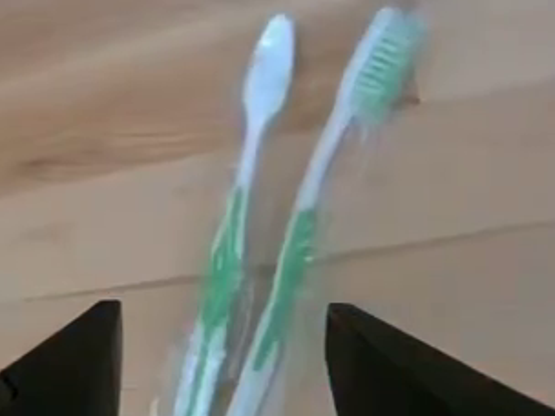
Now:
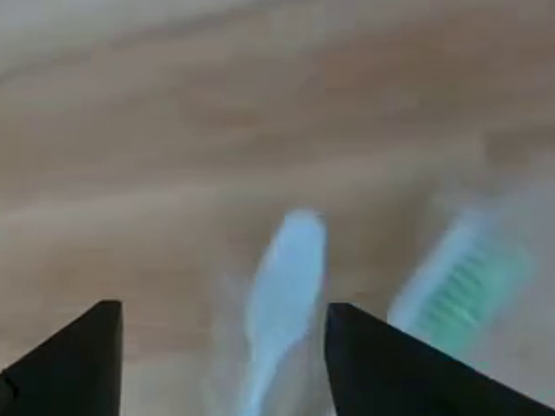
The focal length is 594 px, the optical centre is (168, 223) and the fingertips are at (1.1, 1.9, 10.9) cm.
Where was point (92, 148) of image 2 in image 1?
[134, 1]
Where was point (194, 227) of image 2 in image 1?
[204, 47]
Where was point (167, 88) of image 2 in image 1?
out of view
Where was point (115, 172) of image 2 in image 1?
[149, 16]
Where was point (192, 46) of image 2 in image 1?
out of view
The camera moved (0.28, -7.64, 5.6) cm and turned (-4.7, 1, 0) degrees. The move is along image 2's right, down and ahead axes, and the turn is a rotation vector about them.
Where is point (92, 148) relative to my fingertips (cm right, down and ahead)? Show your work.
Same point in image 1: (134, 1)
Lens distortion: small
Without the rotation = (134, 1) rotated by (4.7, -1, 0) degrees = (122, -57)
Parallax in y = -57 - 148 = -205 px
Pixels from centre = -57 - 223 = -280 px
Depth = (focal length * move down - pixels from centre * move ahead) / parallax = (594 * (-7.64) - (-280) * 5.6) / (-205) = (-4538.16 - (-1568)) / (-205) = -2970.16 / (-205) = 14.5 cm
Right of the camera = (x - centre x) * depth / focal length = (92 - 168) * 14.5 / 594 = -1.9 cm
Down from the camera = (y - centre y) * depth / focal length = (148 - 223) * 14.5 / 594 = -1.8 cm
Offset = (right, down, depth) - fingertips = (-1.9, -1.8, 14.5) - (1.1, 1.9, 10.9) = (-3.0, -3.7, 3.6) cm
Between the fingers? no
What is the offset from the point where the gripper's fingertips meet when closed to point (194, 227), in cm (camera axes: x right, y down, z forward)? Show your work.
Same point in image 1: (204, 47)
Lens distortion: small
Without the rotation = (204, 47) rotated by (4.7, -1, 0) degrees = (194, -7)
Parallax in y = -7 - 227 = -234 px
Pixels from centre = -7 - 223 = -230 px
Depth = (focal length * move down - pixels from centre * move ahead) / parallax = (594 * (-7.64) - (-230) * 5.6) / (-234) = (-4538.16 - (-1288)) / (-234) = -3250.16 / (-234) = 13.9 cm
Right of the camera = (x - centre x) * depth / focal length = (194 - 168) * 13.9 / 594 = 0.6 cm
Down from the camera = (y - centre y) * depth / focal length = (227 - 223) * 13.9 / 594 = 0.1 cm
Offset = (right, down, depth) - fingertips = (0.6, 0.1, 13.9) - (1.1, 1.9, 10.9) = (-0.5, -1.8, 3.0) cm
Between the fingers? no
